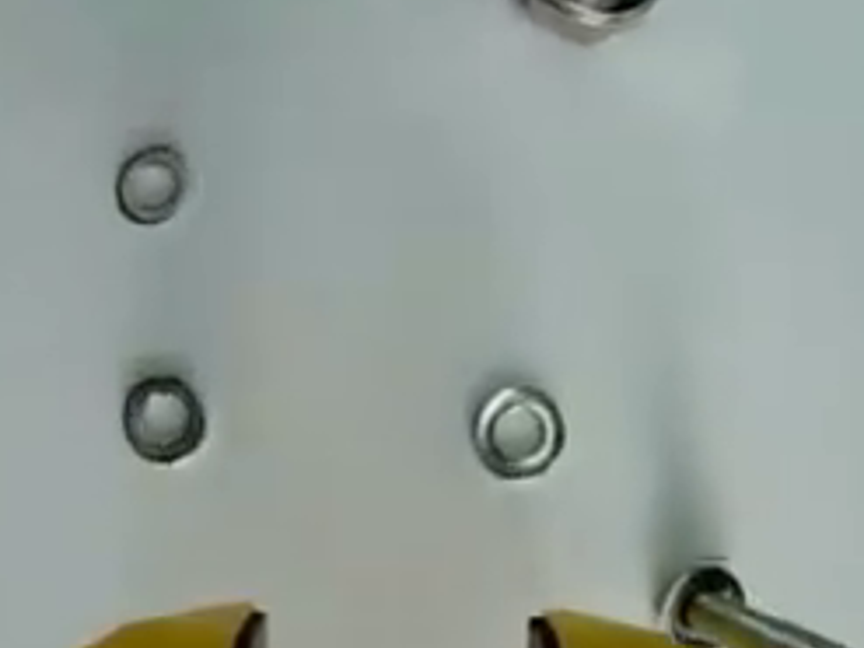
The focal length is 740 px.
Q: I'm wondering whether the small washer seen at (x=519, y=422) is less wide than 3 centimetres. Write 1 for yes and 0 for no.
A: 1
